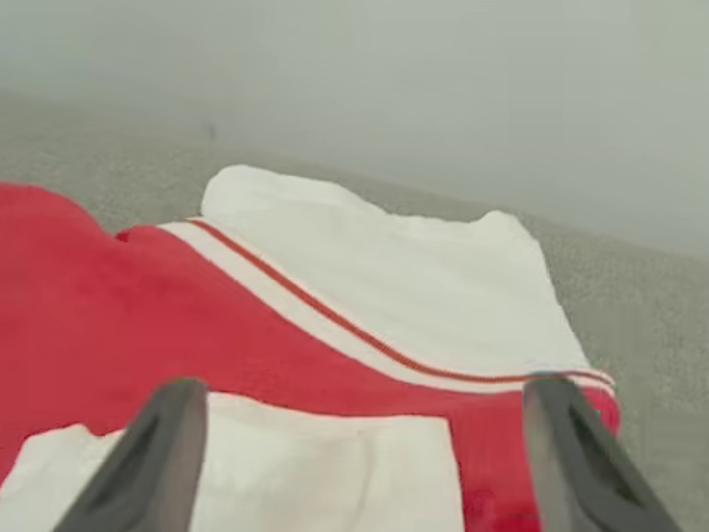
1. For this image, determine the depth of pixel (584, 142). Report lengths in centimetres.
Roughly 46.2 cm.
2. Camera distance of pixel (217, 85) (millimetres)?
About 516 mm.
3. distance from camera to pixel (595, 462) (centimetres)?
Its depth is about 9.0 cm.
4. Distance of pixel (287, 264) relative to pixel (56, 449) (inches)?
The distance is about 3.9 in.
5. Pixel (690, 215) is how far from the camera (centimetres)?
It's roughly 46.4 cm from the lens.
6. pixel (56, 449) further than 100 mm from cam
Yes.
